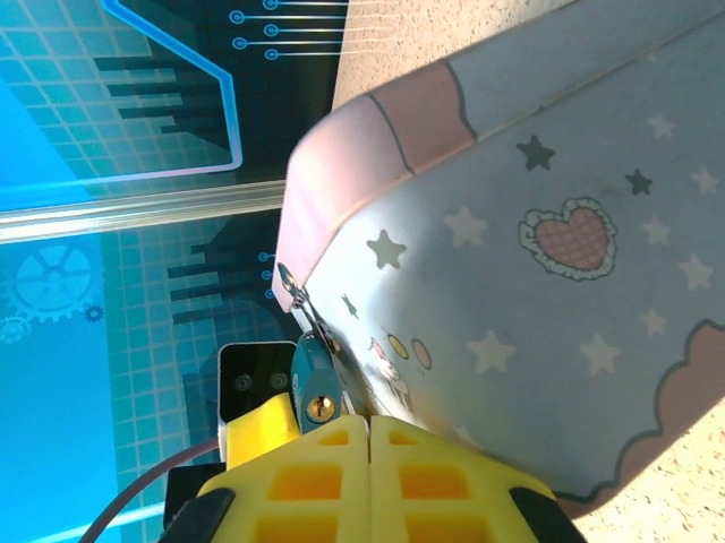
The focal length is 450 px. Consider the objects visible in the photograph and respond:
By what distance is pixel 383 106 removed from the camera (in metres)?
0.09

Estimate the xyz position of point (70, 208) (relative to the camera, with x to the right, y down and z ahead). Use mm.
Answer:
(-510, -117, 763)

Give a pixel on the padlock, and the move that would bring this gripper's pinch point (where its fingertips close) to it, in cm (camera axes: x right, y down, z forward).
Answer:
(312, 385), offset (-1.7, -0.2, 3.8)

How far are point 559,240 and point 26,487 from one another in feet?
2.74

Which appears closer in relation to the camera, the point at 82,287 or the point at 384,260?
the point at 384,260

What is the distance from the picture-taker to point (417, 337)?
86 mm

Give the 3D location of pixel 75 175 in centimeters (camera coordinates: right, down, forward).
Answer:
(-46.2, -16.1, 70.2)

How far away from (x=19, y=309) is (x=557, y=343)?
0.89 metres

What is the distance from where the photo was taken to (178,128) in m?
0.66

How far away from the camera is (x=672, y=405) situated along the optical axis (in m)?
0.08

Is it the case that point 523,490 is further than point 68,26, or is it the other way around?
point 68,26

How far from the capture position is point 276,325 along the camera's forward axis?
793 millimetres

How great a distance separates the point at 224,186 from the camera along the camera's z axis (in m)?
0.82

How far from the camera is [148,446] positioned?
0.69 meters

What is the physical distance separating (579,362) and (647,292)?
20 mm

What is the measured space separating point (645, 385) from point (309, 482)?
0.06m

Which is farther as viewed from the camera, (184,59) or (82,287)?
(82,287)

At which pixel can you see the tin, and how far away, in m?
(544, 283), 0.080 m

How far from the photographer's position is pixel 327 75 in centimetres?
62.9
